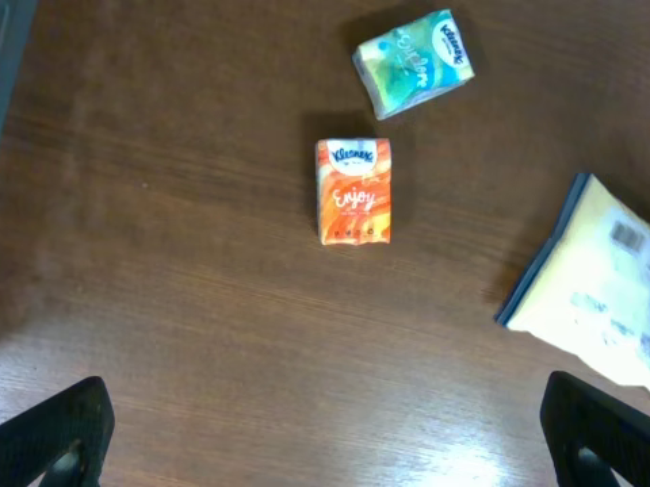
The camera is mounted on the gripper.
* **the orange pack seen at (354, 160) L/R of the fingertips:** Right.
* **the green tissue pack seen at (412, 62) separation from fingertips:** 0.272 m.
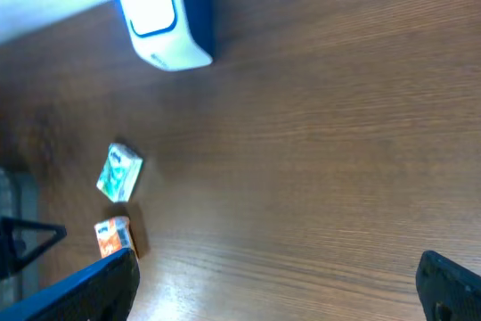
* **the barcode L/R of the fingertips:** Left.
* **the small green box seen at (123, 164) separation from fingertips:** 0.397 m.
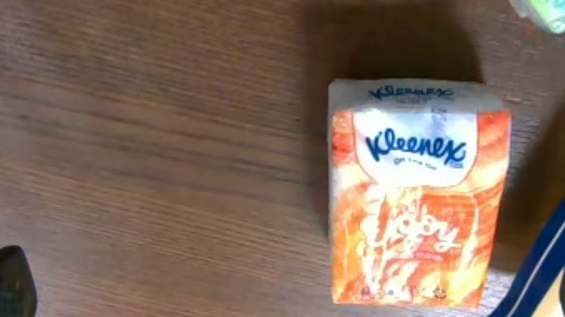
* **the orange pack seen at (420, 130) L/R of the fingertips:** Right.
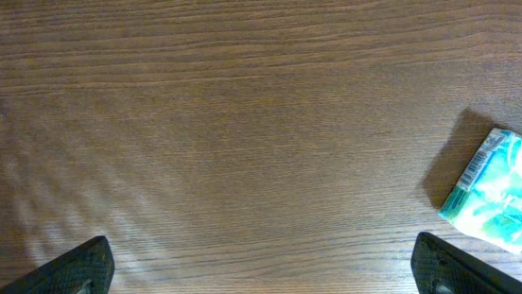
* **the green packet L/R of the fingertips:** Right.
